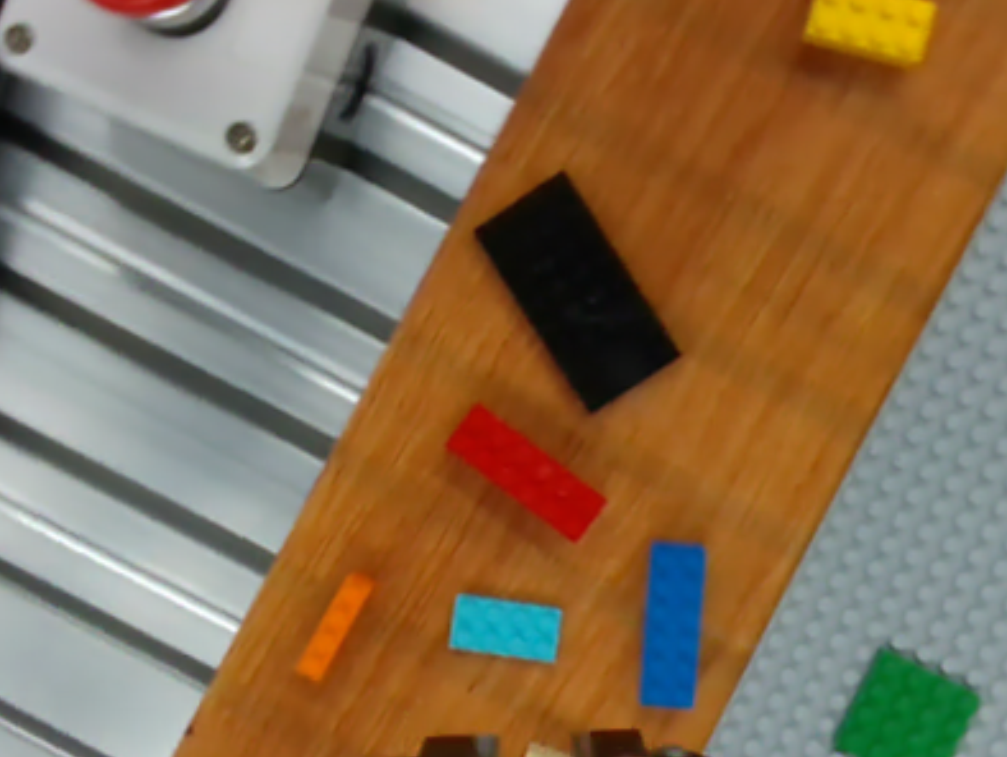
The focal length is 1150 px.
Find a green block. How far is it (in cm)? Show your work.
Location: (900, 732)
Endpoints: (857, 697), (958, 747)
Span in pixels = √((958 - 857)² + (747 - 697)²) = 113 px
Actual span ≈ 3.3 cm
Depth = focal length × actual span / span in pixels = 1150 × 3.3 / 113 = 33.6 cm
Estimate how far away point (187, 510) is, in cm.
34.8
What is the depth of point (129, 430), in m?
0.35
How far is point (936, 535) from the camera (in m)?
0.34
